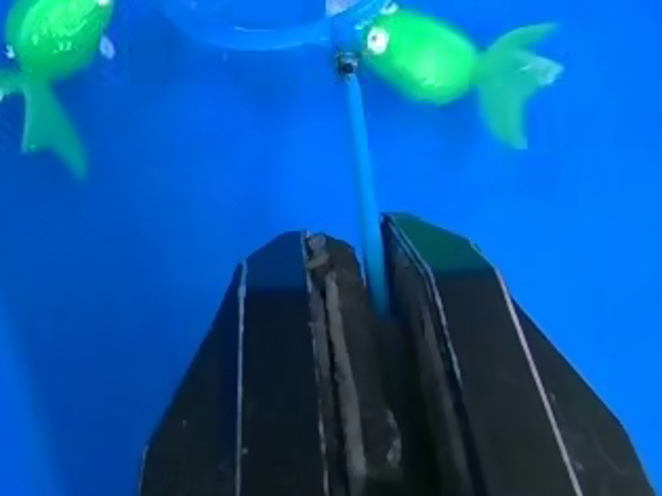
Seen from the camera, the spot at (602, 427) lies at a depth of 6.5 cm.
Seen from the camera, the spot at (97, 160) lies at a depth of 15.0 cm.
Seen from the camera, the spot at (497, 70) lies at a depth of 15.7 cm.
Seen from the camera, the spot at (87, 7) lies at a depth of 14.7 cm.
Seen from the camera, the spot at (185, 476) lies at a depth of 6.0 cm.
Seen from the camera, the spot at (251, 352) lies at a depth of 6.8 cm.
